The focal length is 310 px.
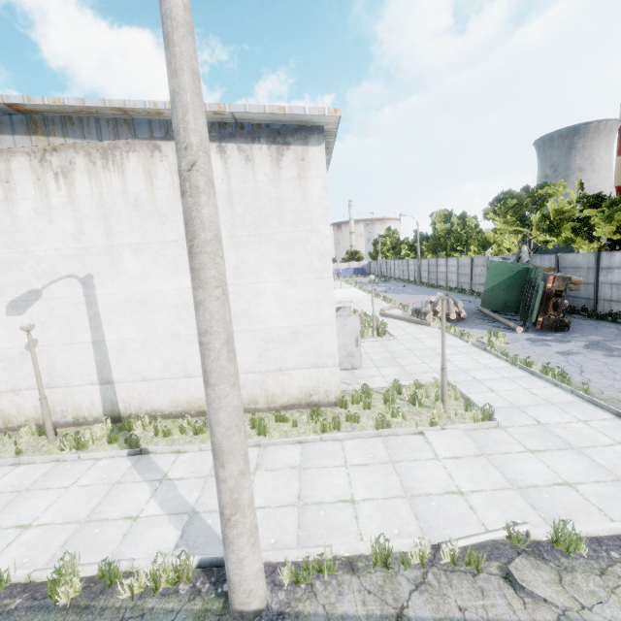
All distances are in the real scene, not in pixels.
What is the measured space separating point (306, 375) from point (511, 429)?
544cm

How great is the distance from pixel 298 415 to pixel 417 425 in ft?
10.9

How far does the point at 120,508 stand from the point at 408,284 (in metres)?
45.8

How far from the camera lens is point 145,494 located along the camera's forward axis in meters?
6.33

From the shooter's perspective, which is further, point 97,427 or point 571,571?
point 97,427

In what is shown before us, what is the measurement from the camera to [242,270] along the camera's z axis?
348 inches

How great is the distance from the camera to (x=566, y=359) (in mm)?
11938

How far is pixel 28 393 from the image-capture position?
9.30 metres

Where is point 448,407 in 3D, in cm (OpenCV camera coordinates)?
(399, 278, 895)

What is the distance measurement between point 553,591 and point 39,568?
24.3 feet

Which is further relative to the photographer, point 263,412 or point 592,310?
point 592,310

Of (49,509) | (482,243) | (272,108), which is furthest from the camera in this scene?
(482,243)

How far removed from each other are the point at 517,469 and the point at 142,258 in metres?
10.4

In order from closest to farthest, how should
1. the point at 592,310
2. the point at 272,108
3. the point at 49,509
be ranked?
the point at 49,509 → the point at 272,108 → the point at 592,310

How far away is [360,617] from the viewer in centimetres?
387

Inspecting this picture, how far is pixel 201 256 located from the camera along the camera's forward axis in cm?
327

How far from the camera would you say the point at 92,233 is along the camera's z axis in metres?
8.63

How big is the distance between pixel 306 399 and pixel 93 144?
9187 mm

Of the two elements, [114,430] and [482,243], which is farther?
[482,243]

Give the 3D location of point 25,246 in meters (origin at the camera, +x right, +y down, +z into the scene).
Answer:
(-7.95, -1.77, 8.66)

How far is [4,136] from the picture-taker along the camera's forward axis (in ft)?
27.0

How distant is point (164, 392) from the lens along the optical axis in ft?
30.7

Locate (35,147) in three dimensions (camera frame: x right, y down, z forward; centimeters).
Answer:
(-734, -433, 828)
